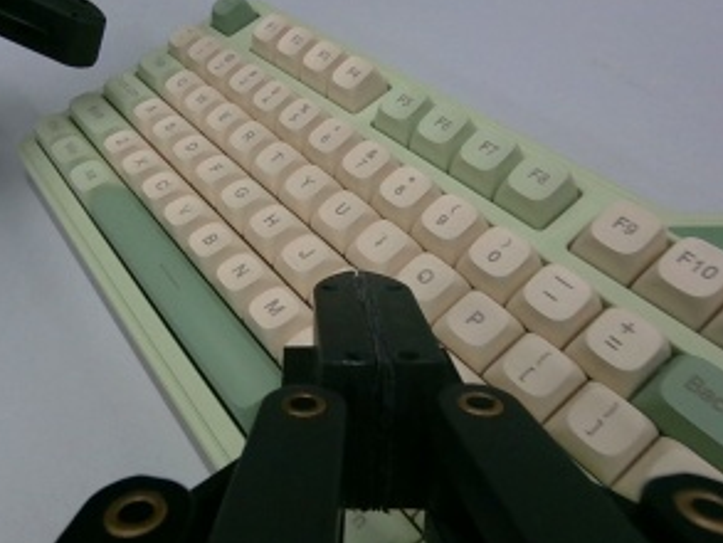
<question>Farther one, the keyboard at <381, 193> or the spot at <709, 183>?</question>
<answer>the spot at <709, 183></answer>
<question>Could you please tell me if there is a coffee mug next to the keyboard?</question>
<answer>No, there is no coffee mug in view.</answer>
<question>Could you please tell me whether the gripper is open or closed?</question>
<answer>The gripper is closed.</answer>
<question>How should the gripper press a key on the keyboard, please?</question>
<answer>Gently, straight down on one key.</answer>
